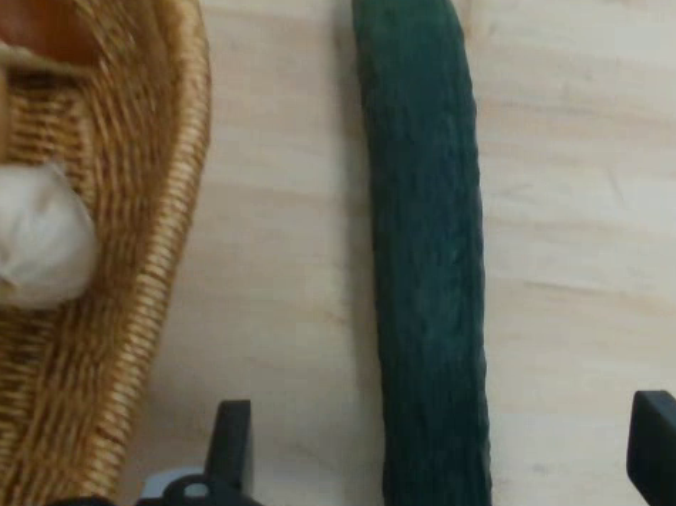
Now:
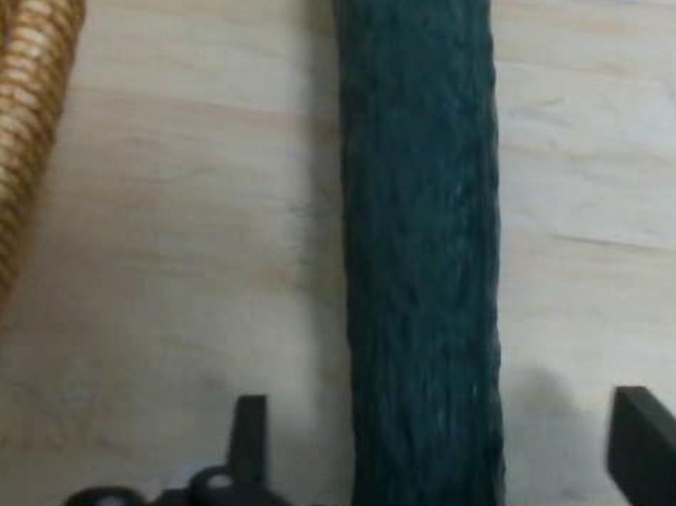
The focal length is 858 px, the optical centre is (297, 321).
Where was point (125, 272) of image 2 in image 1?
[215, 311]
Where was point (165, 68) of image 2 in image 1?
[241, 164]
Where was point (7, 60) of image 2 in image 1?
[168, 181]
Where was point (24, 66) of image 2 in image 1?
[179, 186]
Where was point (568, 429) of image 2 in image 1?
[537, 424]
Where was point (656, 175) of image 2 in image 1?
[600, 238]
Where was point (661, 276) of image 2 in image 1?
[604, 312]
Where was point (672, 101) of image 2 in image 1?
[612, 184]
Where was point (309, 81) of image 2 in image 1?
[345, 172]
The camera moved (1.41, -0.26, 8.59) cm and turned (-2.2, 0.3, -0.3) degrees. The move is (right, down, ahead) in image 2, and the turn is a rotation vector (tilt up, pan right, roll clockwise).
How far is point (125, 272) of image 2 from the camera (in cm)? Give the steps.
In image 1: (215, 311)
Lens distortion: small
With the camera's turn undone = (215, 311) rotated by (2.2, -0.3, 0.3) degrees = (211, 278)
Disparity in x = 211 - 125 = 86 px
Pixels from centre = 211 - 297 = -86 px
Depth = (focal length * move right - pixels from centre * move ahead) / disparity = (858 * 1.41 - (-86) * 8.59) / 86 = (1209.78 - (-738.74)) / 86 = 1948.52 / 86 = 22.7 cm
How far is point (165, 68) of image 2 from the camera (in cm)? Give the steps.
In image 1: (241, 164)
Lens distortion: small
With the camera's turn undone = (241, 164) rotated by (2.2, -0.3, 0.3) degrees = (237, 129)
Disparity in x = 237 - 165 = 72 px
Pixels from centre = 237 - 297 = -60 px
Depth = (focal length * move right - pixels from centre * move ahead) / disparity = (858 * 1.41 - (-60) * 8.59) / 72 = (1209.78 - (-515.4)) / 72 = 1725.18 / 72 = 24.0 cm
